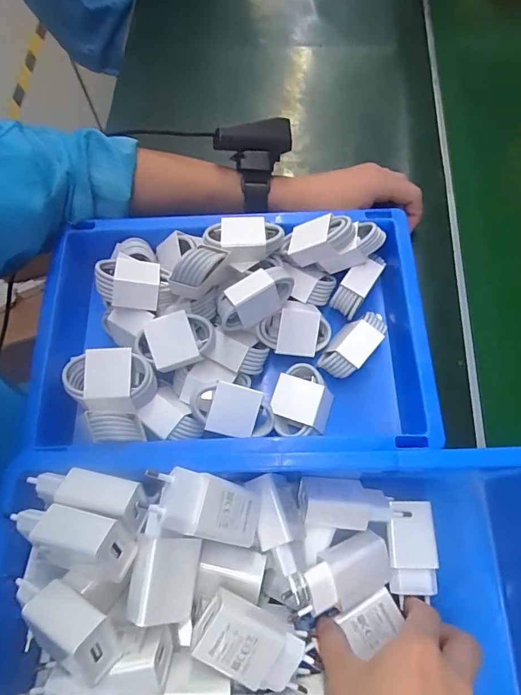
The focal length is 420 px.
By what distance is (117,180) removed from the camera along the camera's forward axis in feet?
1.233

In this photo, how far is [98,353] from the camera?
0.330 meters

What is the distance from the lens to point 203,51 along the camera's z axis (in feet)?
1.877

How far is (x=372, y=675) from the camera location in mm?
232

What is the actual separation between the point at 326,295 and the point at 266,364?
3.30 inches

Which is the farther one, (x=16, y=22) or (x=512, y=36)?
(x=16, y=22)

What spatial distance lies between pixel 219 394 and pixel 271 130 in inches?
9.70

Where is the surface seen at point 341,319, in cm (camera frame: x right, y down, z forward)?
(7.4, -2.6, 38.8)

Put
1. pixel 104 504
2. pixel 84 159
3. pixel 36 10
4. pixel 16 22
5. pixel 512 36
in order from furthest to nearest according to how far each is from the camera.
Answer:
pixel 16 22 > pixel 36 10 > pixel 512 36 > pixel 84 159 > pixel 104 504

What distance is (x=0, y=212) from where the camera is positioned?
29.2 centimetres

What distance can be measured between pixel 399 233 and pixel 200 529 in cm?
28.0

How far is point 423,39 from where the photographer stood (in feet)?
1.692

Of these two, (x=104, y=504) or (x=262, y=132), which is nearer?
(x=104, y=504)

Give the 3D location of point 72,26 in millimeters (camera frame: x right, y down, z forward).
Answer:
(-366, -624, 833)

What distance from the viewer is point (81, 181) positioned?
36.7cm

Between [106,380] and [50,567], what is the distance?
128mm

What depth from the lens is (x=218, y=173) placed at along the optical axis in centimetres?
40.8

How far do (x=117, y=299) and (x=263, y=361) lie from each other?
130 mm

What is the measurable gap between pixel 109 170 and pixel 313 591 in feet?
1.225

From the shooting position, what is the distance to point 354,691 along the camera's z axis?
22.9cm

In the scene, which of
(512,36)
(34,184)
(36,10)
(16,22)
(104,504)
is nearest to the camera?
(104,504)

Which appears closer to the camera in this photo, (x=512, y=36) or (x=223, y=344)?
(x=223, y=344)

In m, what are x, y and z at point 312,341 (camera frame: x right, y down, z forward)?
(0.045, -0.005, 0.363)
